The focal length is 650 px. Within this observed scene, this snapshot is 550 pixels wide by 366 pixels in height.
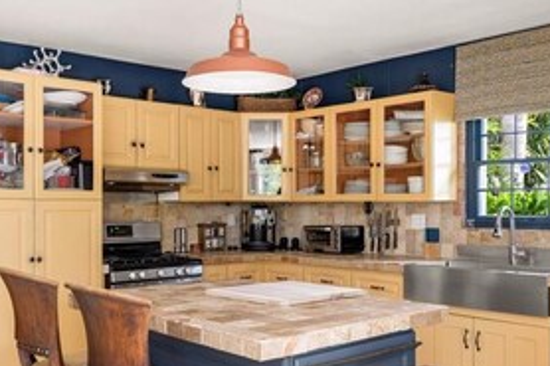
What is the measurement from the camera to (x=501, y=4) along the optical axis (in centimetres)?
388

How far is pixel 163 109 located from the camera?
4885 millimetres

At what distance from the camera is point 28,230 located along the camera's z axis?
3.98 meters

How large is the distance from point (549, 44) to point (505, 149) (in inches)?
29.9

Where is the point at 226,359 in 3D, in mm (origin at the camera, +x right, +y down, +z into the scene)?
(-162, 586, 2101)

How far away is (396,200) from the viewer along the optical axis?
486cm

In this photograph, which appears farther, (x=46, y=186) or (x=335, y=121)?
(x=335, y=121)

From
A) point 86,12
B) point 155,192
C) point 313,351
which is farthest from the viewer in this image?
point 155,192

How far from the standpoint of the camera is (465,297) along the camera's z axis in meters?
3.91

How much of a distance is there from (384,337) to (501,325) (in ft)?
5.90

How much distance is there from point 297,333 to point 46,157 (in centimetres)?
289

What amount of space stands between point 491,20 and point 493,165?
3.40 ft

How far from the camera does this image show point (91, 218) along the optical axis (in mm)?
4264

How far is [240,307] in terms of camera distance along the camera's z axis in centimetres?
228

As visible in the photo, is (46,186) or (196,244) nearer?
(46,186)

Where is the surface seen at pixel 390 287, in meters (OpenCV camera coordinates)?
(0.77, 0.71, 4.30)

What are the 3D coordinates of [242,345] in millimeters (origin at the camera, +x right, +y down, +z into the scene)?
(-91, 450, 1757)

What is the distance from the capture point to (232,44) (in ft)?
8.59

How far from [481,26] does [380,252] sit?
180 centimetres

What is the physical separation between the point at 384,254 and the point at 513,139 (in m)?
1.24

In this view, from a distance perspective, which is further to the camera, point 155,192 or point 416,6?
point 155,192

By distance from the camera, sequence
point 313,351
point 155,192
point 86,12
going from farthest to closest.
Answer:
point 155,192 > point 86,12 > point 313,351

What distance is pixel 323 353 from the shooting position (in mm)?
2037
